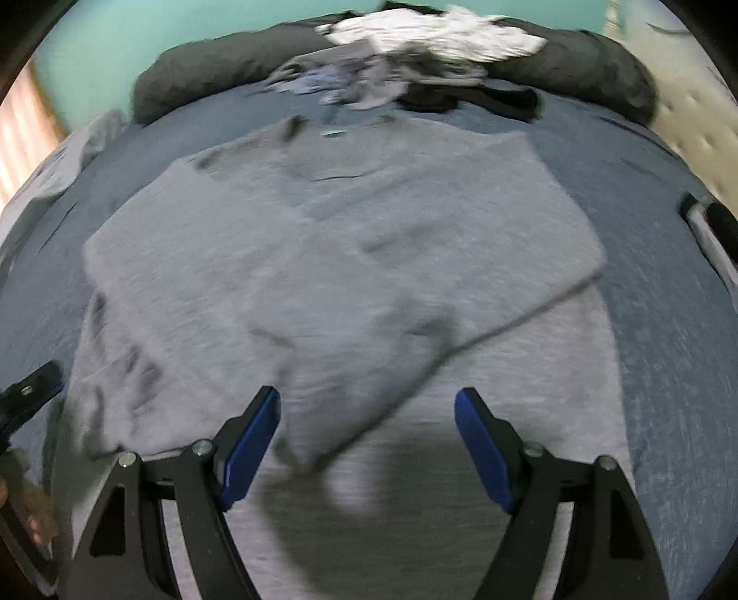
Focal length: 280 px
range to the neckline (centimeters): 31
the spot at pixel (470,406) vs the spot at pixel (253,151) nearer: spot at pixel (470,406)
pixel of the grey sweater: (350,222)
